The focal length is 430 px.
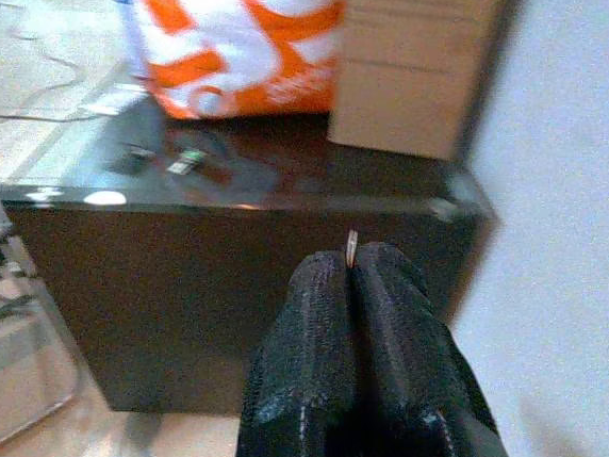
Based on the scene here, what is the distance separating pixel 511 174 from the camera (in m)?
0.464

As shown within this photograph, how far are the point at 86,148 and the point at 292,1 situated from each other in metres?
0.317

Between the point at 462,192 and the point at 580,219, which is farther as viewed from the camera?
the point at 462,192

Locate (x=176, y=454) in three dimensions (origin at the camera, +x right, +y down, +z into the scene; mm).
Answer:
(-227, 401, 773)

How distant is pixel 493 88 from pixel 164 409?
0.736 meters

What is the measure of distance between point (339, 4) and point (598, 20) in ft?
0.938

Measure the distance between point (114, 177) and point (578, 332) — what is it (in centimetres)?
50.0

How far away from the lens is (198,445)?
78.4cm

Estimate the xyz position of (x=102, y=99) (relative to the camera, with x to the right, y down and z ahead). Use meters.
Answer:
(-0.306, -0.196, 0.655)

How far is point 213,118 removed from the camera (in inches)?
24.03

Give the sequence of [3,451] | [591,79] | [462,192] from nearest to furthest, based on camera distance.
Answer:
[591,79] < [462,192] < [3,451]

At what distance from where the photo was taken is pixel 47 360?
893mm

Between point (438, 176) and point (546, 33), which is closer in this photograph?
point (546, 33)

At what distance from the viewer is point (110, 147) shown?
0.557m

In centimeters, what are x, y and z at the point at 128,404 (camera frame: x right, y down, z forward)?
(-31.2, 31.1, 77.2)

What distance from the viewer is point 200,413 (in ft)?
2.607

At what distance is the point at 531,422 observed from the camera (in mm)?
421

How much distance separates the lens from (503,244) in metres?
0.483

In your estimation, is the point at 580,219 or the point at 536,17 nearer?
the point at 580,219

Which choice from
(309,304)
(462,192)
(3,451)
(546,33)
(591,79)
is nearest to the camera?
(309,304)

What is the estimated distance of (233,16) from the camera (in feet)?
1.717

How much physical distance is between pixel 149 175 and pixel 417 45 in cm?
34.3

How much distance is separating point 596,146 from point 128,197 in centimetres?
45.4
